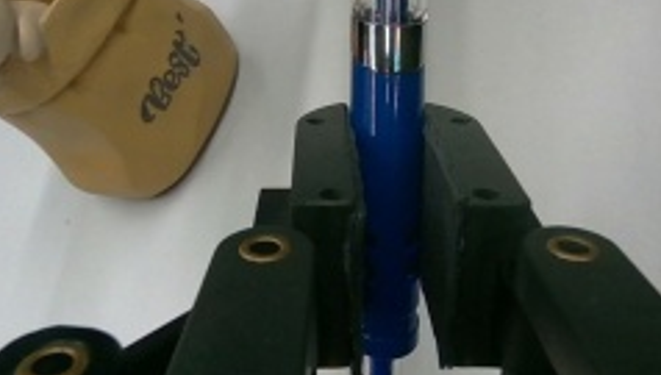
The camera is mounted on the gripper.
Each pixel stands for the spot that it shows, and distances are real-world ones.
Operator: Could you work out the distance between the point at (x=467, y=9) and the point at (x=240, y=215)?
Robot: around 10.6 cm
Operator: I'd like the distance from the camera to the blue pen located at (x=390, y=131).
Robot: around 10.4 cm
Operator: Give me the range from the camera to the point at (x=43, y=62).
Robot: around 17.7 cm
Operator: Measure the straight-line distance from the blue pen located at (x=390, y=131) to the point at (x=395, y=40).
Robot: around 1.5 cm
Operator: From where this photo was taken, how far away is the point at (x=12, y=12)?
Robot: around 16.6 cm
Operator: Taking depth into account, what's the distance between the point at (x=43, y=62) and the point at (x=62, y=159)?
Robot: around 4.8 cm
